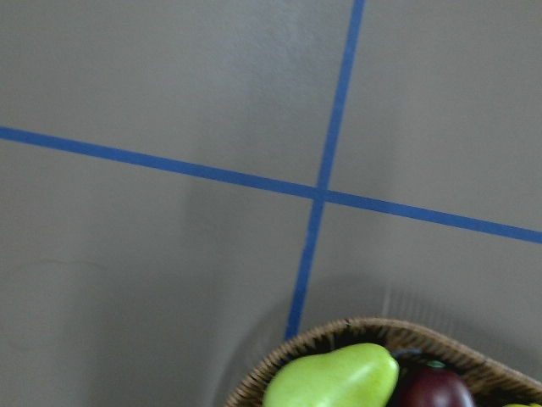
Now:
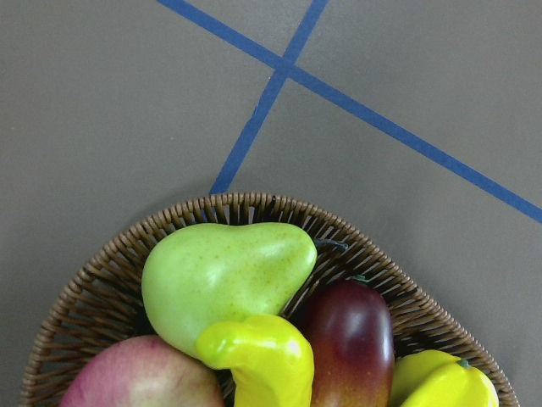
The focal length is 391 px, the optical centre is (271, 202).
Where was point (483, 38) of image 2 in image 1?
[429, 84]
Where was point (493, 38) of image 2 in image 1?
[439, 81]
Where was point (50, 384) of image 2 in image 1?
out of view
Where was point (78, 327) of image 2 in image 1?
out of view
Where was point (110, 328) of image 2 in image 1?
out of view
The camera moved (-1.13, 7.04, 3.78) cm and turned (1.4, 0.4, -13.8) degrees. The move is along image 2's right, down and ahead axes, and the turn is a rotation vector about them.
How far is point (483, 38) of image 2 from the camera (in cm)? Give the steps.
Match in image 1: (429, 84)
Lens distortion: small
Without the rotation = (429, 84) rotated by (-1.4, -0.4, 13.8) degrees = (447, 135)
Parallax in y = 135 − 38 = 97 px
Pixels from centre = 135 − 202 = -67 px
Depth = (focal length × move down − pixels from centre × move ahead) / parallax = (391 × 7.04 − (-67) × 3.78) / 97 = (2752.64 − (-253.26)) / 97 = 3005.9 / 97 = 31.0 cm
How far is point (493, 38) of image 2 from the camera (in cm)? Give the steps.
Match in image 1: (439, 81)
Lens distortion: small
Without the rotation = (439, 81) rotated by (-1.4, -0.4, 13.8) degrees = (457, 134)
Parallax in y = 134 − 38 = 96 px
Pixels from centre = 134 − 202 = -68 px
Depth = (focal length × move down − pixels from centre × move ahead) / parallax = (391 × 7.04 − (-68) × 3.78) / 96 = (2752.64 − (-257.04)) / 96 = 3009.68 / 96 = 31.4 cm
